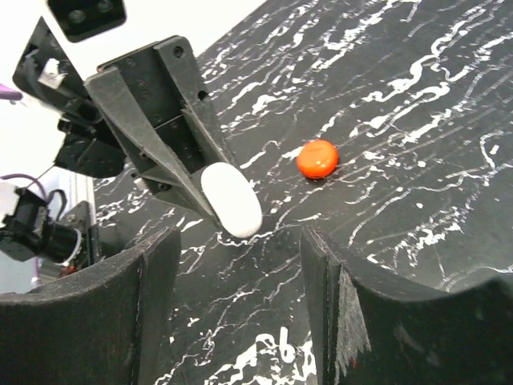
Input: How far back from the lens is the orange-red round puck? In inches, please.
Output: 14.6 inches
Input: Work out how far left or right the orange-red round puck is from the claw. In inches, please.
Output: Right by 3.2 inches
